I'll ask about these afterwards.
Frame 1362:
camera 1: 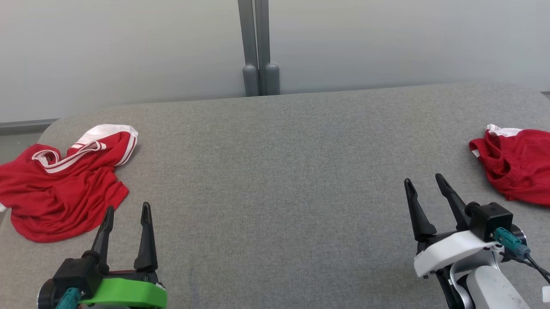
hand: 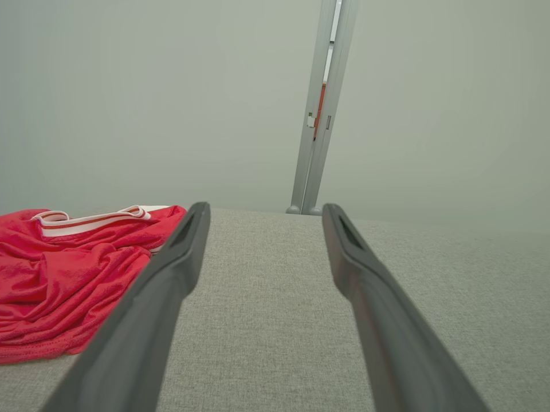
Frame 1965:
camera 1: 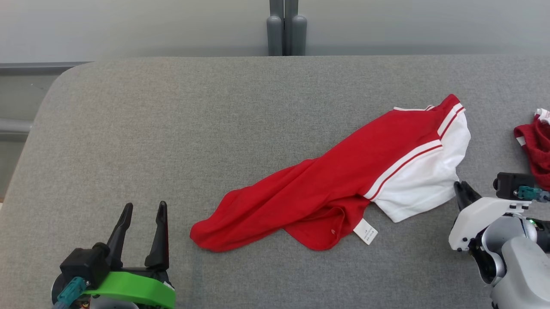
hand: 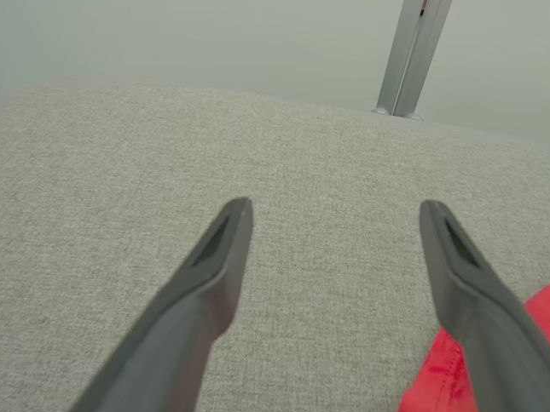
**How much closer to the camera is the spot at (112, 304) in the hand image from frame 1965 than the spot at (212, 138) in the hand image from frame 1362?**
48.7 cm.

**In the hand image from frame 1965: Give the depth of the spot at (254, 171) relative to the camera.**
31.5 cm.

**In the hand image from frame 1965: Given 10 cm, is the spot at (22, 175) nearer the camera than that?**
No.

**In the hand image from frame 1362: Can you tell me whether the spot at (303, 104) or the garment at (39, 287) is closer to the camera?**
The garment at (39, 287).

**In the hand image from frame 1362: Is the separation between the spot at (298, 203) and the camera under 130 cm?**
Yes.

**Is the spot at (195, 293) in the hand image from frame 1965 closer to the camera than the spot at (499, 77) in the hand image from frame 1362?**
Yes.

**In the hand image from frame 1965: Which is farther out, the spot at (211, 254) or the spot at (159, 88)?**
The spot at (159, 88).

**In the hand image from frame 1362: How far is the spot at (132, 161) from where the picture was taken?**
71.6 cm.

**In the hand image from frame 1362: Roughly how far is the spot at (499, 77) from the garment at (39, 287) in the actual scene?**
96.8 cm.

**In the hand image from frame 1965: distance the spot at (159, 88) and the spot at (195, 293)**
38.5 cm.

